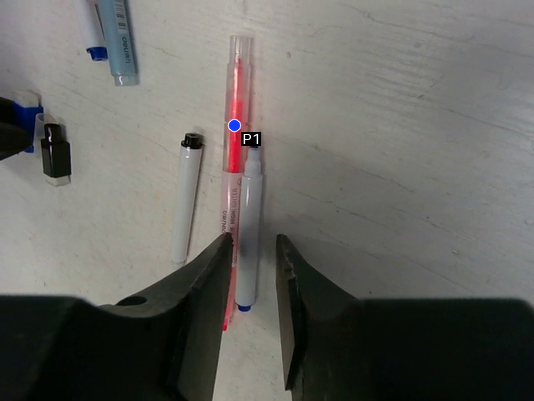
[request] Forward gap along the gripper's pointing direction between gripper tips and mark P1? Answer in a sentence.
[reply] The axial distance from the jaws to mark P1 is 3.0 centimetres.
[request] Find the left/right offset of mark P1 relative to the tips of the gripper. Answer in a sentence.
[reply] I need to move sideways to line up with mark P1, and the move is 0.7 centimetres to the left.
